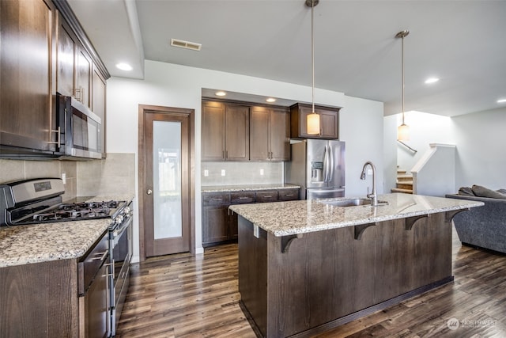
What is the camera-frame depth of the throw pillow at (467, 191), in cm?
365.0
